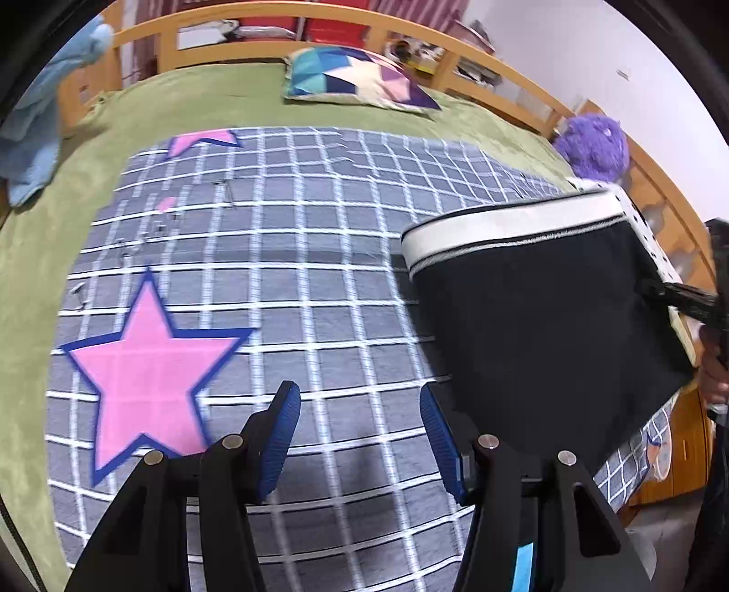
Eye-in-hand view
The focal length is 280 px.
1. I need to know which is nearer the camera, the spot at x=493, y=93 or the spot at x=427, y=446.
the spot at x=427, y=446
2. Find a pillow. Give the pixel, then the depth in cm.
x=360, y=82, 45.2cm
3. Where in the image do you see a checked sheet, and how far from the camera (in cm)?
x=283, y=274, 23.1cm
4. What's the distance to the spot at x=248, y=299 from the camera position?
around 21.3cm
5. Give me the depth of the white waistband at x=510, y=227.
around 20.9cm
